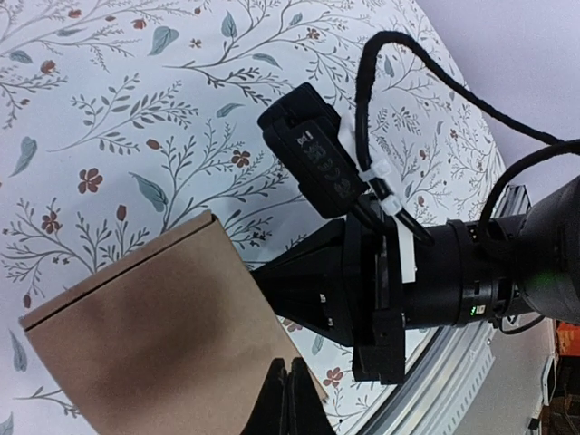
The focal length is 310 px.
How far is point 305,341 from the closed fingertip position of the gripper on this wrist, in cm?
13.2

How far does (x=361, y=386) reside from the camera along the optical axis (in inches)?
9.25

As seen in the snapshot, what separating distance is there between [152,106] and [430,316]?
21.2 centimetres

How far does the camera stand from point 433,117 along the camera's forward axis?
1.153 ft

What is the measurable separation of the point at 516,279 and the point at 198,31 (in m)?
0.27

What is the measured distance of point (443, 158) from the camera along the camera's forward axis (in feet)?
1.13

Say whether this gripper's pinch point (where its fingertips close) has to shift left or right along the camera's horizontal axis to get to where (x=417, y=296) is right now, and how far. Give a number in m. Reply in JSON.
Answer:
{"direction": "right", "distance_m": 0.061}

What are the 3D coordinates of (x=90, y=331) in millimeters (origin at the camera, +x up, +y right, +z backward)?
(-45, -75, -95)

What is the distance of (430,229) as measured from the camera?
14.7cm

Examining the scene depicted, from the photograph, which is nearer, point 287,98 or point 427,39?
point 287,98

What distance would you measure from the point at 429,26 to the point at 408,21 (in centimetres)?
6.7

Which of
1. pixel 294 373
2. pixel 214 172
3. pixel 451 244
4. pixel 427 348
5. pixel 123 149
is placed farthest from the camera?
pixel 427 348

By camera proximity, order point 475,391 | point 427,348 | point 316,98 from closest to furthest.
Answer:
point 316,98, point 427,348, point 475,391

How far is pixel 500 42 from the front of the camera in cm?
39.7

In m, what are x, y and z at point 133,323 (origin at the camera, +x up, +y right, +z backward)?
(-0.043, -0.060, -0.105)

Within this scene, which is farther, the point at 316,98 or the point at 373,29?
the point at 373,29

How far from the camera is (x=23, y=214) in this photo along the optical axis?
139mm

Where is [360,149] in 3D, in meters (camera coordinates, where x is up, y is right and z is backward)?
(0.022, 0.025, -0.104)

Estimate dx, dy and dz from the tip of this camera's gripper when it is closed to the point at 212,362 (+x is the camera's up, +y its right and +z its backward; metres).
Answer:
(-0.011, -0.032, -0.026)

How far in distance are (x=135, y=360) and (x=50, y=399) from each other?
10.5cm

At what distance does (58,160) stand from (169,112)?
82 mm

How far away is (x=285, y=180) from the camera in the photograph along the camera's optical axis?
0.755ft

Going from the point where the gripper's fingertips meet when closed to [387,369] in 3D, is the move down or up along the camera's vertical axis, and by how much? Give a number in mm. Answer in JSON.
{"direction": "down", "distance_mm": 22}

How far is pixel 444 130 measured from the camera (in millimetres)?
360

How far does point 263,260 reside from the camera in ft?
0.69

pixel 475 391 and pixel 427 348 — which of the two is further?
pixel 475 391

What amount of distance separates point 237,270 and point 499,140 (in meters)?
0.55
